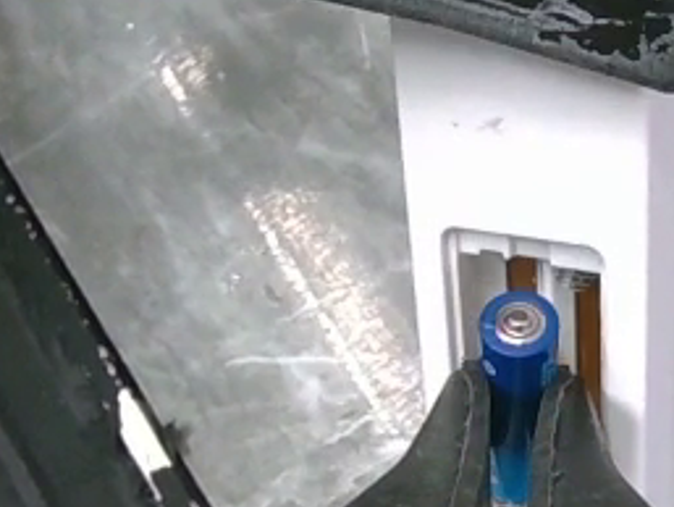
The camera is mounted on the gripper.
1. How far from the camera would you say the point at (48, 151) is? No need to be exact.
~389mm
2. Please identify which of the point at (329, 445) and the point at (649, 350) is nearest the camera.
The point at (649, 350)
3. What's the z-distance of the point at (672, 390) from the camera? No need to be exact.
~139mm
